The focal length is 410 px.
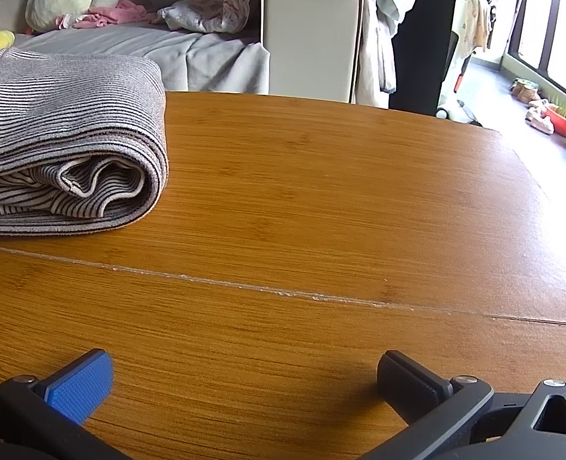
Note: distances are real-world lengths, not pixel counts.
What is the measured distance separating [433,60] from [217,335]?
58.48 inches

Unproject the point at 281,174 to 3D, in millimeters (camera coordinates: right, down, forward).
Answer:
(0, -37, 270)

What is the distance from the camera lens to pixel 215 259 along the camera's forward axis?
0.200 metres

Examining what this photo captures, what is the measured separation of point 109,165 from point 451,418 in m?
0.193

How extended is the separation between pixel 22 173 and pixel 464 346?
239 millimetres

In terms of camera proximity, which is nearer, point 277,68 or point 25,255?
point 25,255

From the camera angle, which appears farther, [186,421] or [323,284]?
[323,284]

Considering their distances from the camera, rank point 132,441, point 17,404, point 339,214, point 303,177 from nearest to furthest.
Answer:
point 17,404 < point 132,441 < point 339,214 < point 303,177

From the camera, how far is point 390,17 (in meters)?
1.093

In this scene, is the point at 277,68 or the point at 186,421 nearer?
the point at 186,421

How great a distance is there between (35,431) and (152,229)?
16.2 cm

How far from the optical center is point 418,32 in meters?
1.274

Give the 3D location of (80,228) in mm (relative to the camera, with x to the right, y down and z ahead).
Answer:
(-110, -2, 204)

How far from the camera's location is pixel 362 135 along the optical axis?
1.085 ft

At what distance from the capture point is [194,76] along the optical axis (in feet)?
3.155

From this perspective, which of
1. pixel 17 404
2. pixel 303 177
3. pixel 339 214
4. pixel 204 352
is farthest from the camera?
pixel 303 177

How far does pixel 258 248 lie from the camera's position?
210 millimetres

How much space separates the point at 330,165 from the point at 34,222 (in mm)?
198

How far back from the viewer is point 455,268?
20.6 cm

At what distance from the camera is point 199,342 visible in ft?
0.525

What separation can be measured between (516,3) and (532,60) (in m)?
0.673

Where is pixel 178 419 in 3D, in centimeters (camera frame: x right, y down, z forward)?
(-3.7, 6.8, 13.1)

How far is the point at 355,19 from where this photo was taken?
85.5 cm
